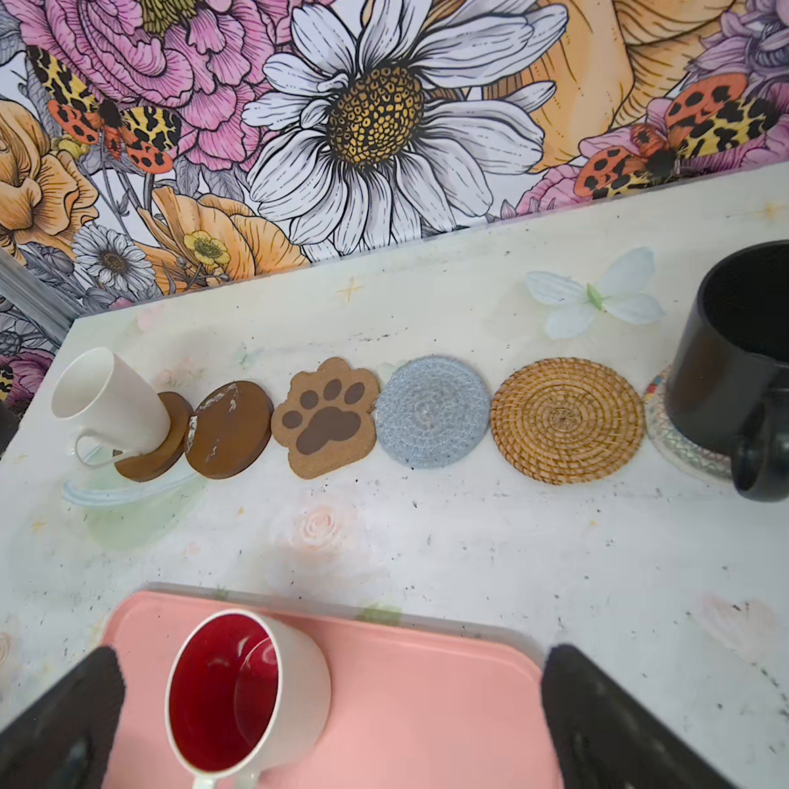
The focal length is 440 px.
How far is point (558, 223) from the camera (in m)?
0.449
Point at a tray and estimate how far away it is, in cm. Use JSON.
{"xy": [434, 718], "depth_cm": 28.9}
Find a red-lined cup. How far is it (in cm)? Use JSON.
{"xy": [250, 680], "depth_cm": 33.6}
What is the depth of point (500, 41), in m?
0.370
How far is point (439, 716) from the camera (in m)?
0.288
